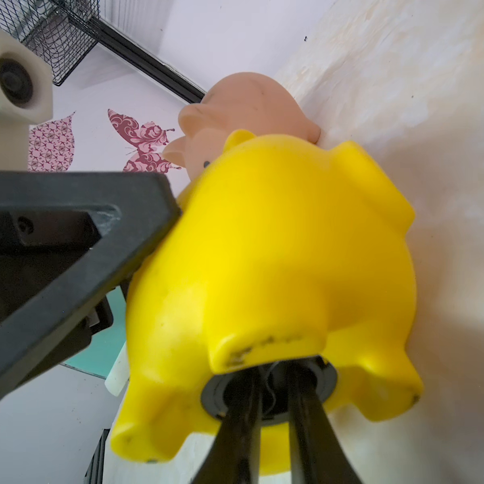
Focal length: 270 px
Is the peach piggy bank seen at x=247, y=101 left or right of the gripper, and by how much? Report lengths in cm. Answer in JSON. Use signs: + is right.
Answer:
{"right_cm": -2.3}
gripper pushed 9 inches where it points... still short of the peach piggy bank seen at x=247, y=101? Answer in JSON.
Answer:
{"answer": false}
